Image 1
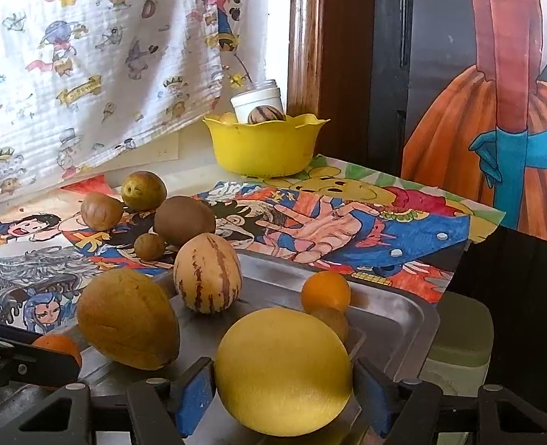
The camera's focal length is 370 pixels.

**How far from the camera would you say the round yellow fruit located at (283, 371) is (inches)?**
4.6 inches

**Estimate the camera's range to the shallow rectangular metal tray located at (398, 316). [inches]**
9.0 inches

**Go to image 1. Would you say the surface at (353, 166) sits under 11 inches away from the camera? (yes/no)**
No

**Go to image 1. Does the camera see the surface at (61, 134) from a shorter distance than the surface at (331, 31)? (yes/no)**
Yes

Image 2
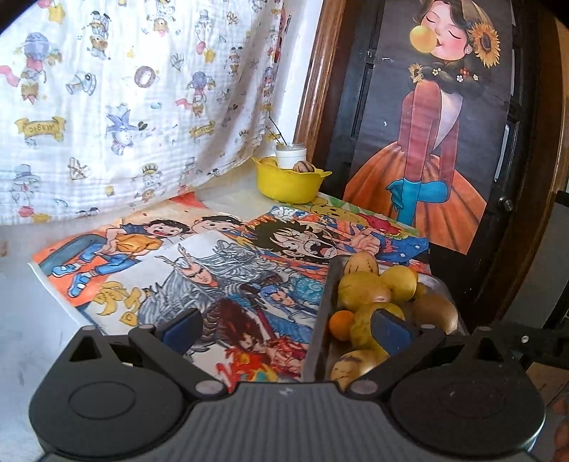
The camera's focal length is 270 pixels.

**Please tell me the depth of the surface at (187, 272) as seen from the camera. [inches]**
11.4 inches

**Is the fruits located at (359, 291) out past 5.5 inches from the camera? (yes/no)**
Yes

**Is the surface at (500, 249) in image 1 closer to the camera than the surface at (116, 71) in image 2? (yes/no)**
No

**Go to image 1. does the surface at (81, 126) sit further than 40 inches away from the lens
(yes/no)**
No

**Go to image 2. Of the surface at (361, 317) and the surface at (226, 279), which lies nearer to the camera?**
The surface at (361, 317)

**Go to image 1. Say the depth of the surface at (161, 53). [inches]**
21.6 inches

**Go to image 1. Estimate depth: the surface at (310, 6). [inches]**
25.0 inches

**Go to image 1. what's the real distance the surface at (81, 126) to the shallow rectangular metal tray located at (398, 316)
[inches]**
18.6 inches

